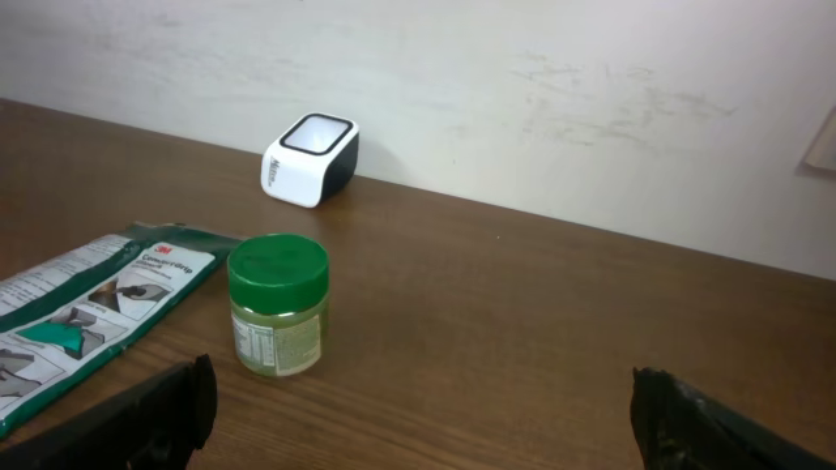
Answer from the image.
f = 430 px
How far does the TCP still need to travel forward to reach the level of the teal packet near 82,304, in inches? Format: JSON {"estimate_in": 7.5}
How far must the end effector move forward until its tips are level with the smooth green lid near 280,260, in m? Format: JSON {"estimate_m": 0.178}
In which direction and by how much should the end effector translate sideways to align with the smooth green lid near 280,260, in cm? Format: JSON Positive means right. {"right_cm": -9.1}
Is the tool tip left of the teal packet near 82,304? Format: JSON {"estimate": false}
